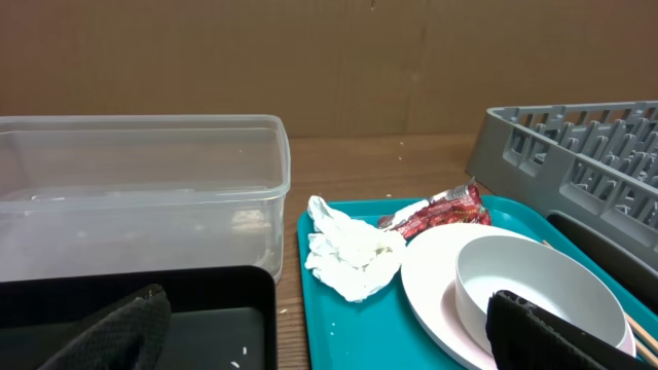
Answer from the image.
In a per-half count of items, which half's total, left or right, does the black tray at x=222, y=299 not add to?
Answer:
Right
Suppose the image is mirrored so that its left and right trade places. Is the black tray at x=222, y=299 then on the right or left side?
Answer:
Right
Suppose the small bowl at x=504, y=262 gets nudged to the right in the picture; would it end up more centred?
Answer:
No
